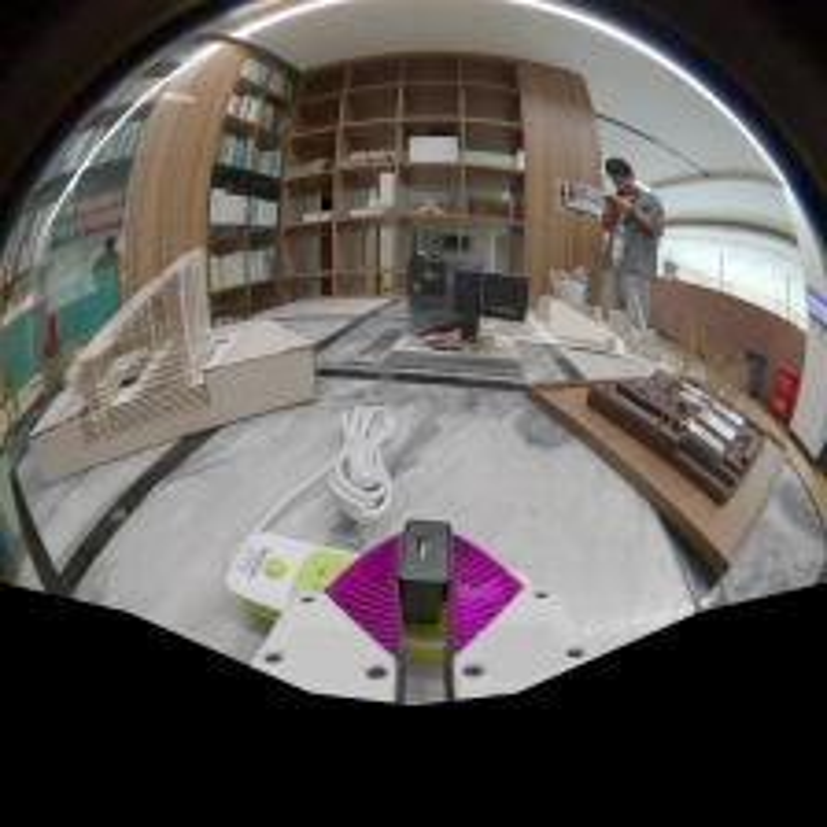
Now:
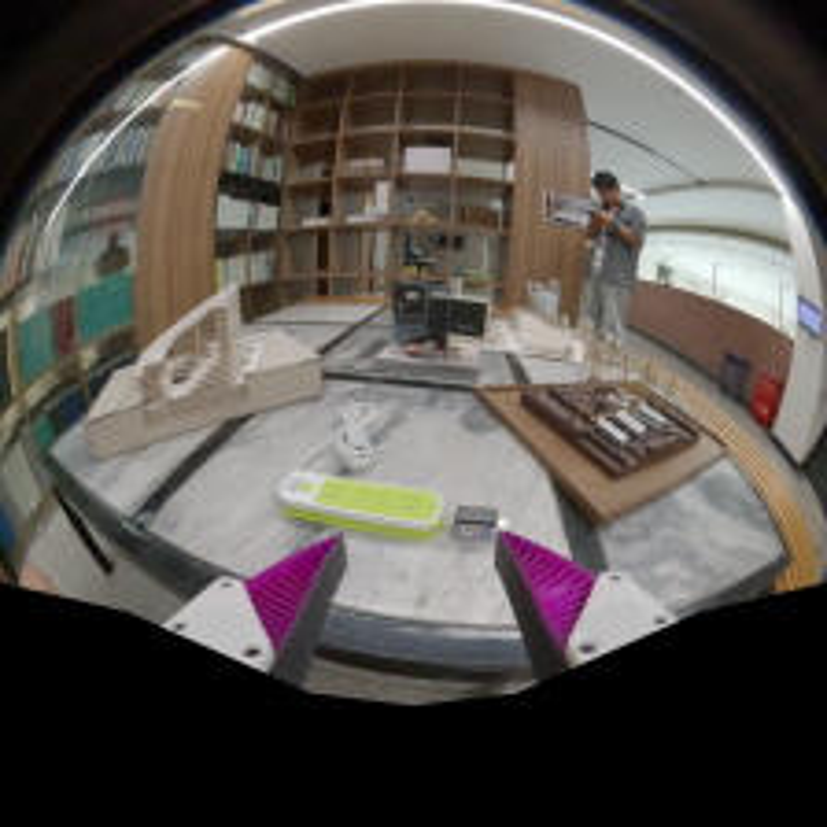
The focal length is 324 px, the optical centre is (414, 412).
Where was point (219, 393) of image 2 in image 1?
[173, 397]
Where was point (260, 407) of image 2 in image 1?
[230, 417]
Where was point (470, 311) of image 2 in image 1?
[509, 288]
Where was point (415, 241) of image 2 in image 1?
[421, 239]
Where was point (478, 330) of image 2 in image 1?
[518, 313]
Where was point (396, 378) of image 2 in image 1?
[418, 374]
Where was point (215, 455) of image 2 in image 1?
[158, 490]
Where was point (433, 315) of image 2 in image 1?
[461, 295]
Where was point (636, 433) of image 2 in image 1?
[729, 441]
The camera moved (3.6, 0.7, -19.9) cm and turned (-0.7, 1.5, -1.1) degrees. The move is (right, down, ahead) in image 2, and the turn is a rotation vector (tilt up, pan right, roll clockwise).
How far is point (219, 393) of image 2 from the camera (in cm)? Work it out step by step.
Match in image 1: (173, 397)
Lens distortion: too large to triangulate
Estimated depth ≈ 53.2 cm
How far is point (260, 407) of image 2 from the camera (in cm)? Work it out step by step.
Match in image 1: (230, 417)
Lens distortion: too large to triangulate
Estimated depth ≈ 59.8 cm
